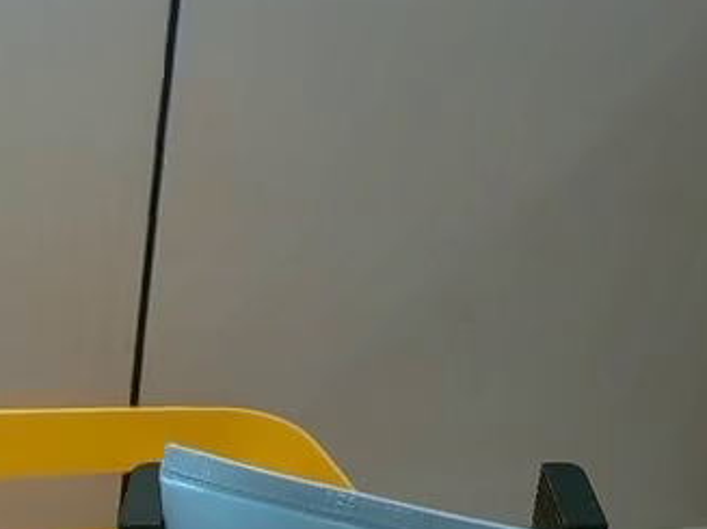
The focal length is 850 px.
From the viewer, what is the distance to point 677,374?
20.36 inches

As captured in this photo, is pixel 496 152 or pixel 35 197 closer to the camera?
pixel 35 197

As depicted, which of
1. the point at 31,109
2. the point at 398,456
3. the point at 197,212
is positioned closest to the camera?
the point at 31,109

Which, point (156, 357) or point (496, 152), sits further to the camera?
point (496, 152)

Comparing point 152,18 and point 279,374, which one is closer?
point 152,18

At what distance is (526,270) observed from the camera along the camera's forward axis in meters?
0.446

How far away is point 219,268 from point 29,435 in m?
0.108

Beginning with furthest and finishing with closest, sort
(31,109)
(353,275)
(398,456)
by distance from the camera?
(398,456) → (353,275) → (31,109)

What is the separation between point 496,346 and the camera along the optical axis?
456 mm

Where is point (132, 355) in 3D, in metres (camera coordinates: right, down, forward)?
(-0.100, 0.041, 0.377)

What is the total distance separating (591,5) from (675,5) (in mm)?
49

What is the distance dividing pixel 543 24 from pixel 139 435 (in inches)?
10.18

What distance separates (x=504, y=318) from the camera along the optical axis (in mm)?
452

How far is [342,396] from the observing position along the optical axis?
0.429 meters

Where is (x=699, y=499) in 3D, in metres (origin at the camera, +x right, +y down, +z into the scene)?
(0.230, 0.158, 0.569)

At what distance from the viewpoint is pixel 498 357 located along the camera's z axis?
459 millimetres

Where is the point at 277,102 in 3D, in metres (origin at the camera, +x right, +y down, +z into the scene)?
(-0.032, -0.068, 0.365)

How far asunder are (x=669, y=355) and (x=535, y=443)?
0.317ft

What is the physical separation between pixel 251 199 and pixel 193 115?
0.149 ft

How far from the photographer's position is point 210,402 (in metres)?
0.401

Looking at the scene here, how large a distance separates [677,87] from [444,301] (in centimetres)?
16.0

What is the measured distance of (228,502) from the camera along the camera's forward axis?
0.145 metres

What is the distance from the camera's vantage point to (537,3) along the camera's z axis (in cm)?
39.7
